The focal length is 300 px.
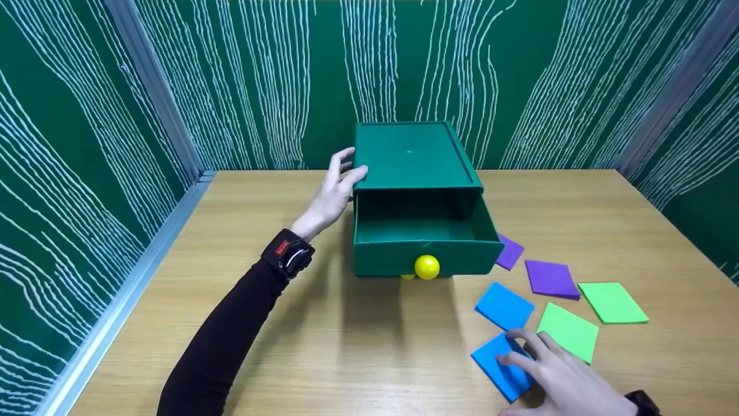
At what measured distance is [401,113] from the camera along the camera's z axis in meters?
0.760

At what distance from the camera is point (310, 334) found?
0.504 meters

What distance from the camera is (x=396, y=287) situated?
567 millimetres

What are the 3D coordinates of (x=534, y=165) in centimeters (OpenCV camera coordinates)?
(50.9, -12.8, 86.2)

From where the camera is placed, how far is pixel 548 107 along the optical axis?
74.8cm

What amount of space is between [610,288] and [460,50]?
548 millimetres

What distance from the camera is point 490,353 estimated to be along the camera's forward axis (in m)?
0.474

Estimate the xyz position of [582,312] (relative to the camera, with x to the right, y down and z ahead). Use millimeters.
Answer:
(389, 173, 521)

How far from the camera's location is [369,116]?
0.767m

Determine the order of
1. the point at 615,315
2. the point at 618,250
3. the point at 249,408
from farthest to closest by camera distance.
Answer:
the point at 618,250
the point at 615,315
the point at 249,408

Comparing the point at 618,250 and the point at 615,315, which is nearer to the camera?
the point at 615,315

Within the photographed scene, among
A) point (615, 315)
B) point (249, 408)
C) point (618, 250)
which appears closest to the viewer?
point (249, 408)

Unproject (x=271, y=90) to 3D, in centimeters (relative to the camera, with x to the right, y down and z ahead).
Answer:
(-20.1, -28.9, 73.3)

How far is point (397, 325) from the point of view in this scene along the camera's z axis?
1.684 feet

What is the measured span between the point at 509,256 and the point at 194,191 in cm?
80.4

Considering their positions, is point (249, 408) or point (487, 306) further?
point (487, 306)

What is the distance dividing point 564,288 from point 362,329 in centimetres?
37.3

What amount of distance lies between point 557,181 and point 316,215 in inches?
26.76

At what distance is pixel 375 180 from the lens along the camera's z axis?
1.473ft

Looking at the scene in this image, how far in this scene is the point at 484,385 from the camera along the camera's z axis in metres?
0.447

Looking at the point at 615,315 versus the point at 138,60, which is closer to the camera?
the point at 615,315

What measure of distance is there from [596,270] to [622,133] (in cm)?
44.7

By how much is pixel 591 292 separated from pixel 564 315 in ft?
0.272
